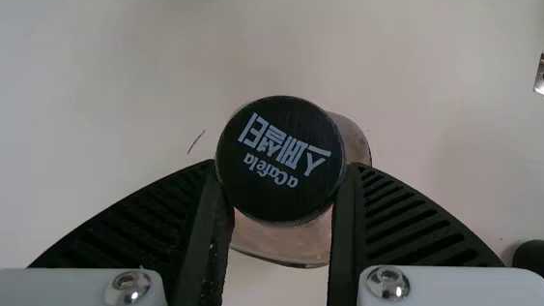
The z-distance from the camera to the black cap is 10.9 cm.
Width-wise, the black cap comes in at 3.8 cm.
